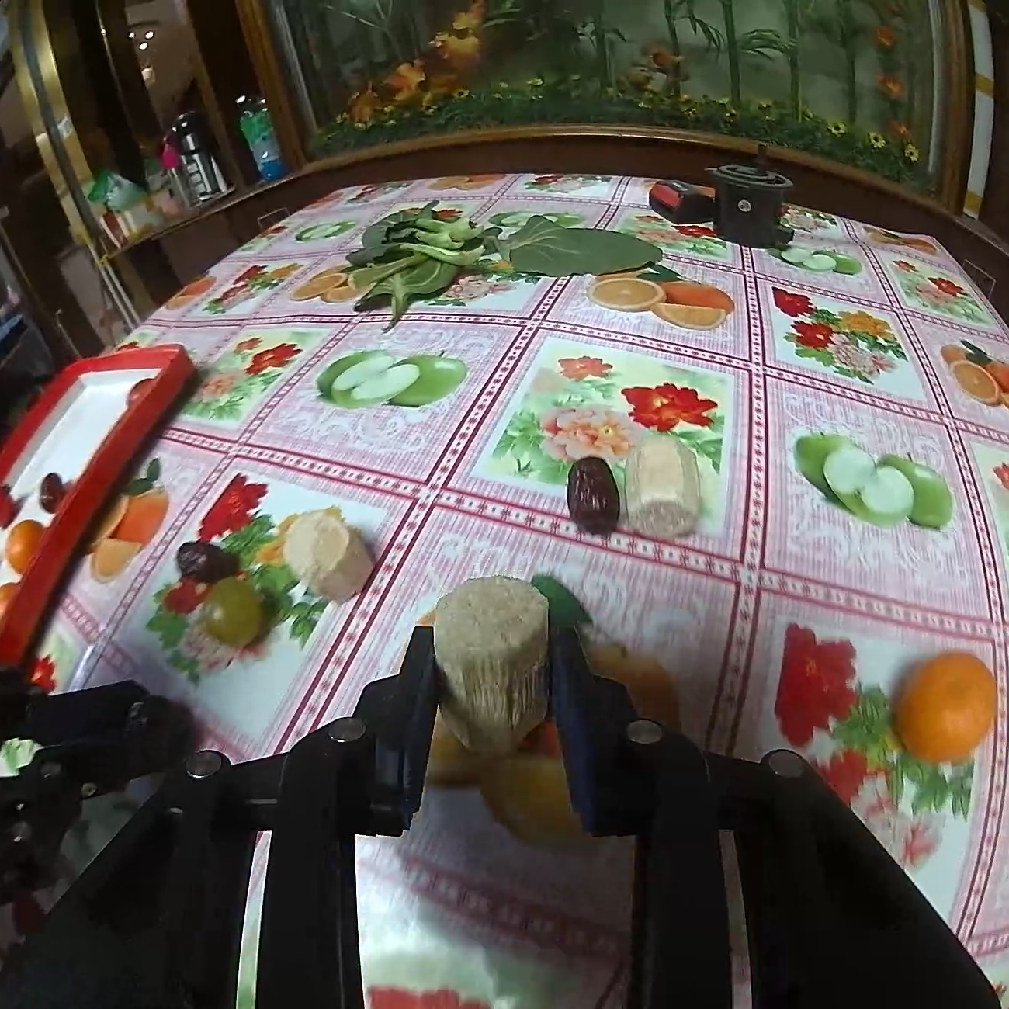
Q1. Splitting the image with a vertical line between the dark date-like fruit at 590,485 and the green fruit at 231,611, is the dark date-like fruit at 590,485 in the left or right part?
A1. Right

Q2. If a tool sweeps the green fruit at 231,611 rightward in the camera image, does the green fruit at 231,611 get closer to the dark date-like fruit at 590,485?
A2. Yes

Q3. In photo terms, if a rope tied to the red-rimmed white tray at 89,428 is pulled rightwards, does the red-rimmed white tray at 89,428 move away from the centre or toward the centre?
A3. Toward the centre

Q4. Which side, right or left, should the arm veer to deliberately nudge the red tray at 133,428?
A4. Left

